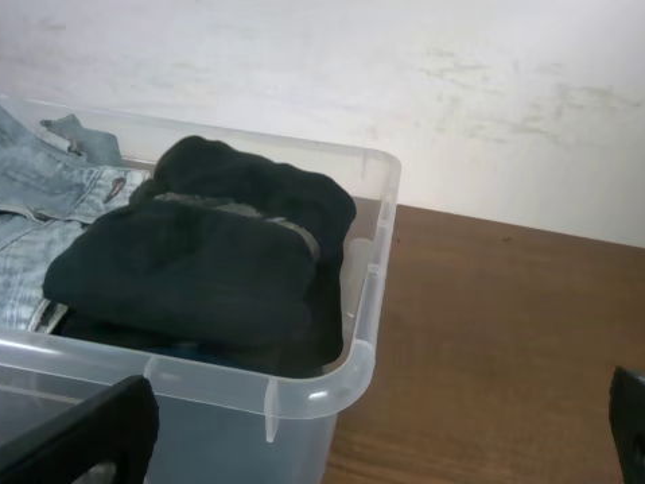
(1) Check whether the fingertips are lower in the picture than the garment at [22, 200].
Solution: yes
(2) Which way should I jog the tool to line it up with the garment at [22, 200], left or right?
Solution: left
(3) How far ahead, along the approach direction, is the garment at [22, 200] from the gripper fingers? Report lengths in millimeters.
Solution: around 212 mm
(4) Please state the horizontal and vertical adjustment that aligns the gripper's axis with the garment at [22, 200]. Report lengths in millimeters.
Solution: left 240 mm, down 29 mm
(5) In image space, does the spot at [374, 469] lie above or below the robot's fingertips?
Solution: below
